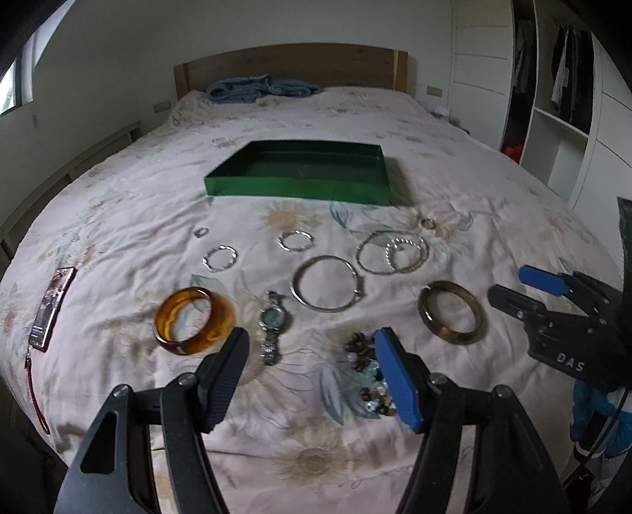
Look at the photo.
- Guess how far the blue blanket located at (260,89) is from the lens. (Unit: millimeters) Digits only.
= 1240
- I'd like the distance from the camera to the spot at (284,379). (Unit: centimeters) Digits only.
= 17.0
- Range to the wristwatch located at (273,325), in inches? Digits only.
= 8.3
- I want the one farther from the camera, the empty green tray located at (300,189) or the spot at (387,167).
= spot at (387,167)
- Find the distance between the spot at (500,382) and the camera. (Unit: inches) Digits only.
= 6.1
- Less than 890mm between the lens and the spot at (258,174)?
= Yes.
